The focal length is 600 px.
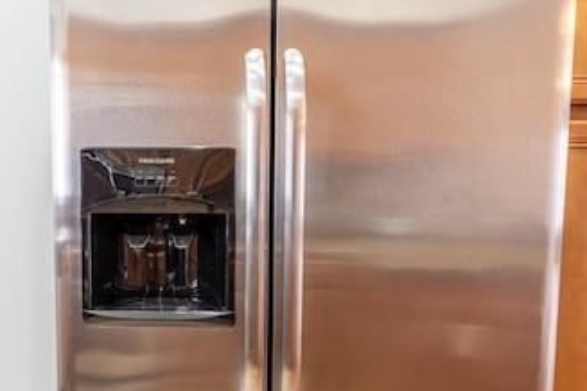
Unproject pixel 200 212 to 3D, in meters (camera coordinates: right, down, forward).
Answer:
(-0.16, 0.03, 1.00)

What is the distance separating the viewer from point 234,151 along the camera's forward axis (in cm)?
100

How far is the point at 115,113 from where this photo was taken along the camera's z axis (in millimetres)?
977

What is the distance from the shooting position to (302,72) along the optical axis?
99 cm

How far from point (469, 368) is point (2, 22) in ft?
3.86

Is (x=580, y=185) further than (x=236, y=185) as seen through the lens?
Yes

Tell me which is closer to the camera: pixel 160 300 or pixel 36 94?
pixel 160 300

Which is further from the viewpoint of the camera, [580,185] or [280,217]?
[580,185]

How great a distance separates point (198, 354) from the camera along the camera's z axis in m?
1.02

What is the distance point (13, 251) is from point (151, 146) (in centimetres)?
55

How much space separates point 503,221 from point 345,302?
289 millimetres

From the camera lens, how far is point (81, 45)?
3.17 ft

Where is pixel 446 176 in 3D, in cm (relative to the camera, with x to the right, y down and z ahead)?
(24, -3, 105)

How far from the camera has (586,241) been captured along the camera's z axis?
1.38m

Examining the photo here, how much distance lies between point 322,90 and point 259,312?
38 cm

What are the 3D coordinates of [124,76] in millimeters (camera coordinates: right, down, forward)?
(-281, -199, 976)

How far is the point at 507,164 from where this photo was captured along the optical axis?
3.49 ft

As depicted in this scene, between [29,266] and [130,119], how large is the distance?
538mm

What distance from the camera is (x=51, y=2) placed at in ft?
3.15

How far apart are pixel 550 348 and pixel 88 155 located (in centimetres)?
84

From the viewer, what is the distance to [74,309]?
99cm
